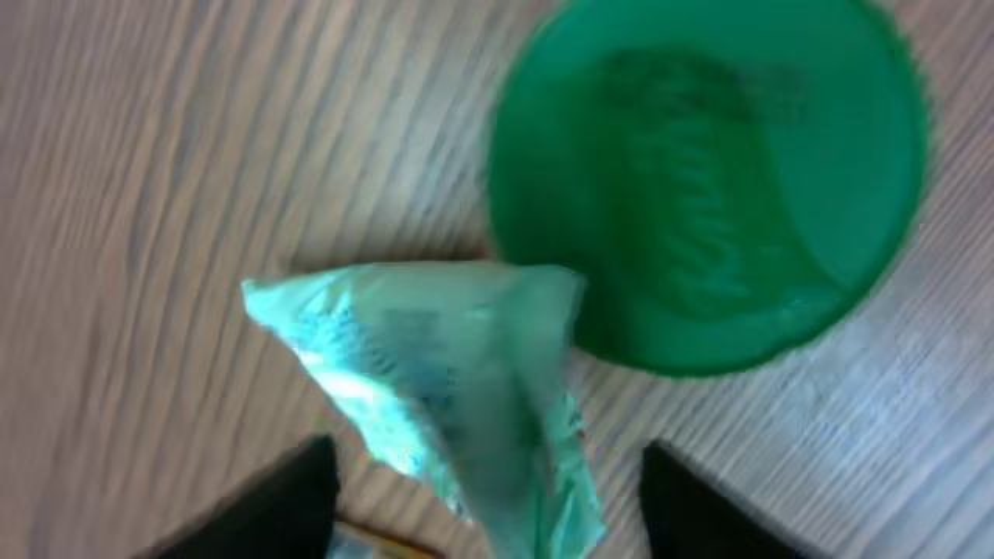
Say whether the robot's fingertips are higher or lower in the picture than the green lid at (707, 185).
The robot's fingertips are lower in the picture.
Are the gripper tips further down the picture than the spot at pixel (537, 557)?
No.
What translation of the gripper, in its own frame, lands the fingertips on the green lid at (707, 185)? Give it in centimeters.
Roughly 6.5 centimeters right, 3.3 centimeters up and 7.9 centimeters forward.
